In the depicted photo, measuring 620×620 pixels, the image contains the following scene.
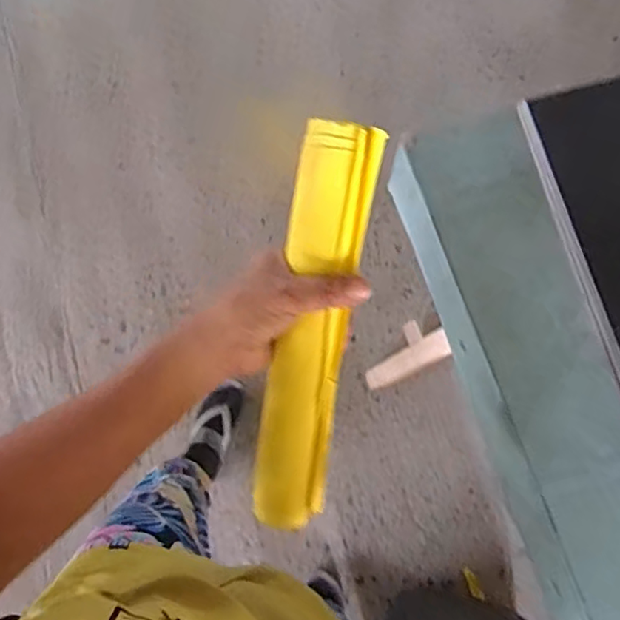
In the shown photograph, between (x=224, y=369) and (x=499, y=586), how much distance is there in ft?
3.63

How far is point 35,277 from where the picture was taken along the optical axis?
1492mm

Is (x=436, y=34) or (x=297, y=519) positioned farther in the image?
(x=436, y=34)

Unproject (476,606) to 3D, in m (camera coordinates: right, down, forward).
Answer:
(0.354, 0.628, 1.261)

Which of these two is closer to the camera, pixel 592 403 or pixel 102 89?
pixel 592 403

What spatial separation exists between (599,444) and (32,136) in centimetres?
158.6

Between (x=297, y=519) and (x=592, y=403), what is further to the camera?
(x=592, y=403)

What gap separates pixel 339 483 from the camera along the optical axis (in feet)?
4.41

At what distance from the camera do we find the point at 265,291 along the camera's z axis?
0.39m

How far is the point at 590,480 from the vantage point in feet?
1.58

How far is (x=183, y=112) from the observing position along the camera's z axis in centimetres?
158.3

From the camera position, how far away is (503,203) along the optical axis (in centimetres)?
54.8

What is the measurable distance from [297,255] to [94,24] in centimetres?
157.4

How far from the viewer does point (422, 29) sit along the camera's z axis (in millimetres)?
1609

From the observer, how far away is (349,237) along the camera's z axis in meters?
0.39

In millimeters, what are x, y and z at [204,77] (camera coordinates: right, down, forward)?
(-283, -624, 1595)

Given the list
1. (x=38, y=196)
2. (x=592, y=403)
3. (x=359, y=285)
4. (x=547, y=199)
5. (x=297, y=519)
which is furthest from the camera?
(x=38, y=196)

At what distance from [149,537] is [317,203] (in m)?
0.46

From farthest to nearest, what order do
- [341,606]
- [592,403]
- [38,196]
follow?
[38,196] > [341,606] > [592,403]

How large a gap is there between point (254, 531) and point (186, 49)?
124.5 cm

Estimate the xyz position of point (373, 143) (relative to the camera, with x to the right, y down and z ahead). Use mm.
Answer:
(41, -107, 385)

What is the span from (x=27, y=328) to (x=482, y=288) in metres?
1.25

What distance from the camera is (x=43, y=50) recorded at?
5.417ft
